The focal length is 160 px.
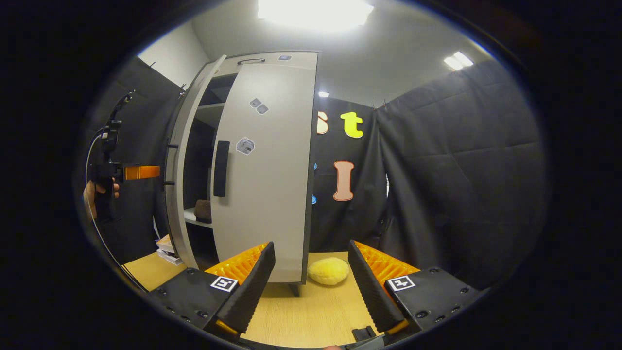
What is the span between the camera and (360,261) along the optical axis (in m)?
0.104

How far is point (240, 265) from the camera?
0.093 m

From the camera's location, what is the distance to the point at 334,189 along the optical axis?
1.067m

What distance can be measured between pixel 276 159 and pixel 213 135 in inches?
21.28

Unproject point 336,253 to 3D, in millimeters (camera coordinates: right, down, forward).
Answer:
(162, 543, 863)

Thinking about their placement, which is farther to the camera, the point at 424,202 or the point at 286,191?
the point at 424,202

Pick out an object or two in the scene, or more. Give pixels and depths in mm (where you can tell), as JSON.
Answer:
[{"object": "yellow plush ball", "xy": [329, 271], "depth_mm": 555}, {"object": "wooden table", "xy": [301, 311]}, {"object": "brown shoe", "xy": [202, 210], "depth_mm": 373}]

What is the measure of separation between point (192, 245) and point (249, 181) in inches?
18.18

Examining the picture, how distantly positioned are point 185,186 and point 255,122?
1.433 ft

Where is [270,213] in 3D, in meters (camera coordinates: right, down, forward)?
(-0.105, 0.104, 0.388)

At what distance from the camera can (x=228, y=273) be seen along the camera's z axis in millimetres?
78

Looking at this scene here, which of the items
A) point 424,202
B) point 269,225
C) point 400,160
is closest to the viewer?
point 269,225

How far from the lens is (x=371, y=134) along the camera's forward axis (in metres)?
1.126

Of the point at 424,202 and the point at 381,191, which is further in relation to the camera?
the point at 381,191

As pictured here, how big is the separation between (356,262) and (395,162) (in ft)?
3.300

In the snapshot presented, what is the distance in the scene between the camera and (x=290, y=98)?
1.288 ft

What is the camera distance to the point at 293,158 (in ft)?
1.305

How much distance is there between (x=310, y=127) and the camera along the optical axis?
1.327 feet
